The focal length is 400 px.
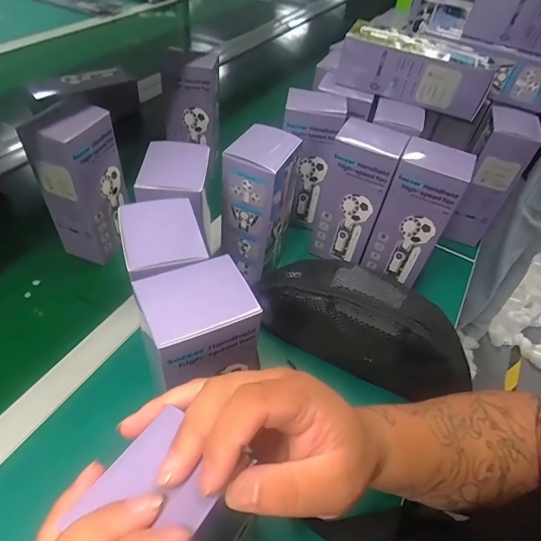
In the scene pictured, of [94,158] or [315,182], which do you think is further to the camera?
[315,182]

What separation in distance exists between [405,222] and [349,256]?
10.0cm

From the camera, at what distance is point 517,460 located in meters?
0.333

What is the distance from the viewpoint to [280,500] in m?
0.207

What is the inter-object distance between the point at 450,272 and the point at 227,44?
1850 millimetres

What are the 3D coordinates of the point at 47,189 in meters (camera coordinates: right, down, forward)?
(-0.271, -0.098, 0.487)

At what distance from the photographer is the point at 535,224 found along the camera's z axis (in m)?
0.906

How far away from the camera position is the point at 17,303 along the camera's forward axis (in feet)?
1.768

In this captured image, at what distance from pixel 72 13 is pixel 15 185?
0.910 meters

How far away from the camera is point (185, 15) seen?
148.9cm

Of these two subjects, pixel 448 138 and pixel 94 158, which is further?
pixel 448 138

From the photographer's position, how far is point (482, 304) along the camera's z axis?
3.785ft

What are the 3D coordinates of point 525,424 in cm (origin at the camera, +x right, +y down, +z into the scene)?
(22.1, 13.4, 34.8)

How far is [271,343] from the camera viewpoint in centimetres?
50.7

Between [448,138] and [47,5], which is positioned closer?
[448,138]

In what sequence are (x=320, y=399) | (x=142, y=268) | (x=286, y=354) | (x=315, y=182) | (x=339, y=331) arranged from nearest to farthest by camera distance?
(x=320, y=399), (x=142, y=268), (x=339, y=331), (x=286, y=354), (x=315, y=182)

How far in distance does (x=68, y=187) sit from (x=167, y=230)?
214mm

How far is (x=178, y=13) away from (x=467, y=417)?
164.9 cm

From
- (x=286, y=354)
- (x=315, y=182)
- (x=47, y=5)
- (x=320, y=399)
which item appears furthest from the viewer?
(x=47, y=5)

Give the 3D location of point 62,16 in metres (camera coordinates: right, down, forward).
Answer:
(-0.651, -0.793, 1.254)

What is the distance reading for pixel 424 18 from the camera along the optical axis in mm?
651

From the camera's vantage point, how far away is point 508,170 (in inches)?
21.81

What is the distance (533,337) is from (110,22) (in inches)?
72.44
